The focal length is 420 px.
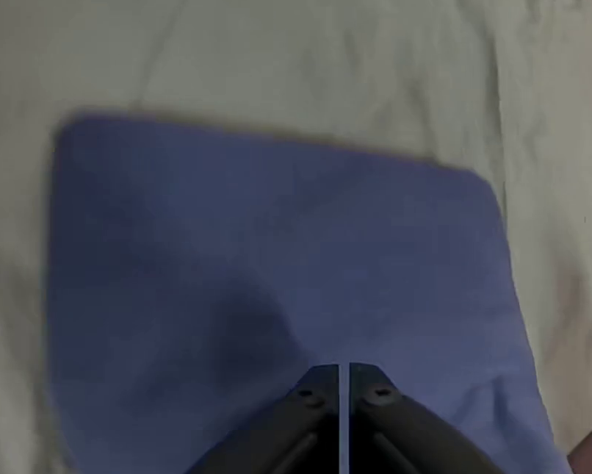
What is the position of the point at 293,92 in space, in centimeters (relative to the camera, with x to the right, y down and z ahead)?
(-0.2, -7.1, 19.8)

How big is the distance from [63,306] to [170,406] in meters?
0.054

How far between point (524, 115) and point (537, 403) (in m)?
0.218

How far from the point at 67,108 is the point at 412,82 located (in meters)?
0.191

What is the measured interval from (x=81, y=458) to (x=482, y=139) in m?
0.282

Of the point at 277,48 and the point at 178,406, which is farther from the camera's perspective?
the point at 277,48

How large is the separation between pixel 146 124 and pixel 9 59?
0.070 m

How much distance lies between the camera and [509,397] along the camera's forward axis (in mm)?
215

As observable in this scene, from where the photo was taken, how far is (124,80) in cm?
16.3

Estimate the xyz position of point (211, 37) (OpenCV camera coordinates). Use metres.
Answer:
(-0.043, -0.094, 0.184)

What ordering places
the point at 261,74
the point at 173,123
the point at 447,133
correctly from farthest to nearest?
the point at 447,133, the point at 261,74, the point at 173,123

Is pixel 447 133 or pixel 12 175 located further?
pixel 447 133

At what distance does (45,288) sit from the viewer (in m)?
0.139

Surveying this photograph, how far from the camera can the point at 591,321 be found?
0.284 metres

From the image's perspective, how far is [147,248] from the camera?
6.10 inches

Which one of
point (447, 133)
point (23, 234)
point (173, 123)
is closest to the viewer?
point (23, 234)

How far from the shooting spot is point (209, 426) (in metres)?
0.151

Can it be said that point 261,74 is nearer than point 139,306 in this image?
No

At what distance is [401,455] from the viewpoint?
72 millimetres

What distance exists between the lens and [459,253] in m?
0.215

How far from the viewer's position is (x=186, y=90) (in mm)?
175

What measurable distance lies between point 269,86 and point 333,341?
12.2cm

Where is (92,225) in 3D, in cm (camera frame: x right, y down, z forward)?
(-7.8, -0.3, 14.9)
